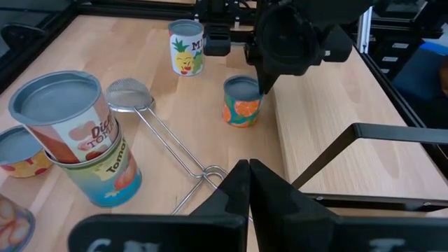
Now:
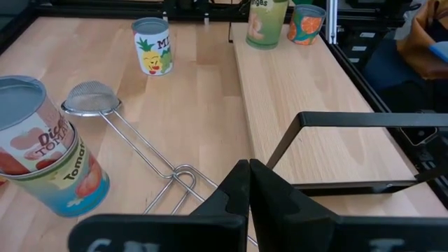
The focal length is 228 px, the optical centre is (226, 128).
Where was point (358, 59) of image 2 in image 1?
[388, 70]
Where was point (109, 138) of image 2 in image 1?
[141, 135]
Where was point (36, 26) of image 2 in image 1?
[76, 24]
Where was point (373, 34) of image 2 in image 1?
[406, 45]
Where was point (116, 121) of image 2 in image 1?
[149, 118]
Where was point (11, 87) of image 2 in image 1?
[69, 81]
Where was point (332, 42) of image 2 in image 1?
[364, 51]
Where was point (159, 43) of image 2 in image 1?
[193, 44]
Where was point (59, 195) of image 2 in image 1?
[100, 186]
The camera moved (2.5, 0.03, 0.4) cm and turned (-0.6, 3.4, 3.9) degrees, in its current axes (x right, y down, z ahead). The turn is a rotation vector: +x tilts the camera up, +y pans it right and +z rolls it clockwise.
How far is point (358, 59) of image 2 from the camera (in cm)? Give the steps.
In image 1: (388, 70)
Lens distortion: small
Without the rotation = (388, 70) rotated by (0.6, -3.4, -3.9) degrees = (365, 60)
Disparity in x = 365 - 358 = 7 px, too small to triangulate
Depth ≈ 73.8 cm
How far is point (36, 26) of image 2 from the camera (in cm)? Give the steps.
In image 1: (76, 24)
Lens distortion: small
Without the rotation = (76, 24) rotated by (0.6, -3.4, -3.9) degrees = (48, 28)
Disparity in x = 48 - 36 = 12 px
Pixels from centre = 48 - 226 = -178 px
Depth = (focal length * move right - pixels from centre * move ahead) / disparity = (228 * 2.5 - (-178) * 0.4) / 12 = (570 - (-71.2)) / 12 = 641.2 / 12 = 53.4 cm
